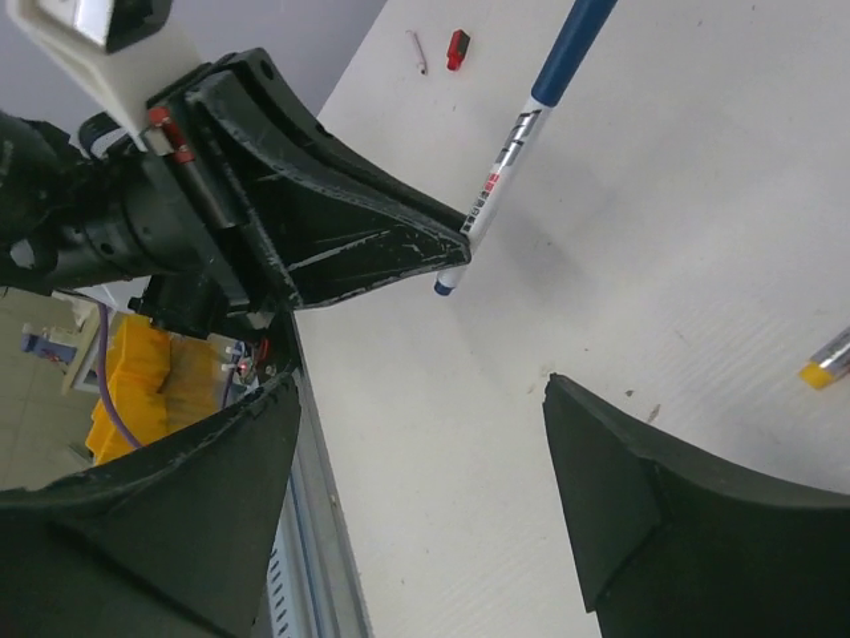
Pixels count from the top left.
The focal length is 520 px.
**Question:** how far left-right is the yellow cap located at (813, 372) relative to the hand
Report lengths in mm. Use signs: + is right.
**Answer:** +148

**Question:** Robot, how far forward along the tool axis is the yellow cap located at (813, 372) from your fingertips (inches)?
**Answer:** 1.1

